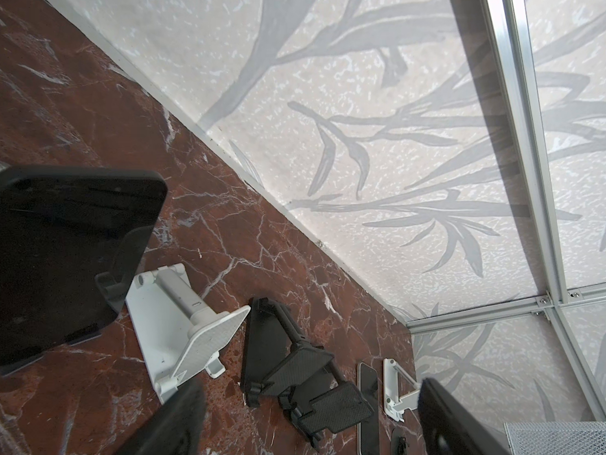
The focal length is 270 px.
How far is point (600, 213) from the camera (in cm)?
51.0
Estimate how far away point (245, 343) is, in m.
0.356
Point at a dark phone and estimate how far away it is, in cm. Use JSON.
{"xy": [368, 444], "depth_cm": 49.5}
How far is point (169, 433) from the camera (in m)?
0.073
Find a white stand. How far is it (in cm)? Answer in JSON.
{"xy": [197, 330], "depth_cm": 22.0}
